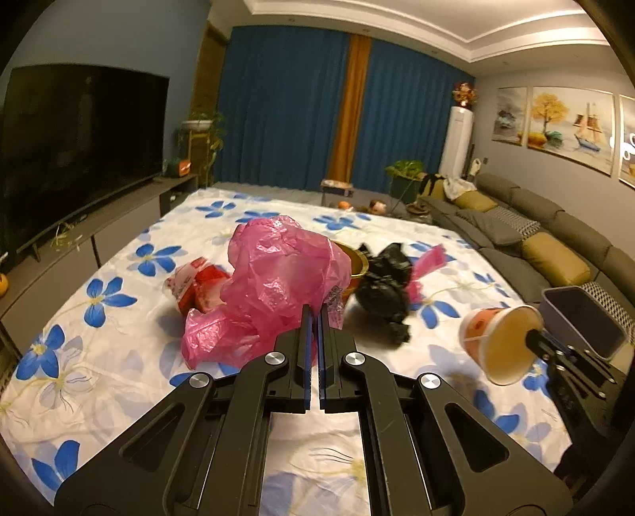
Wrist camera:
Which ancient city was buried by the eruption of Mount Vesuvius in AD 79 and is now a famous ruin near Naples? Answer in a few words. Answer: Pompeii
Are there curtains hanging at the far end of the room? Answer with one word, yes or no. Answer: Yes
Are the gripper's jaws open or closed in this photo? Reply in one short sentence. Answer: The gripper's jaws look closed or very nearly closed.
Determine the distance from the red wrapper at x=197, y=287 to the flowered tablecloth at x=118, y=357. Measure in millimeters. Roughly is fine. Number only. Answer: 121
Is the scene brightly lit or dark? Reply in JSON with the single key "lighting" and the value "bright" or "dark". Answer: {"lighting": "bright"}
